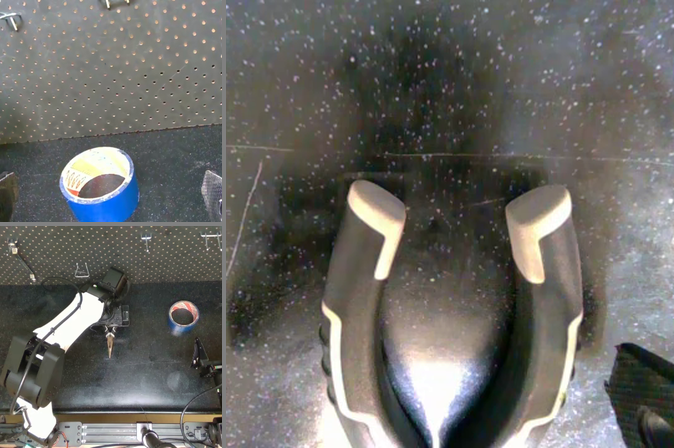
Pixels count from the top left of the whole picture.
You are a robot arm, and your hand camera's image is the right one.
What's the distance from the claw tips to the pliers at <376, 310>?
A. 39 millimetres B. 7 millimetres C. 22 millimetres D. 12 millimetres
C
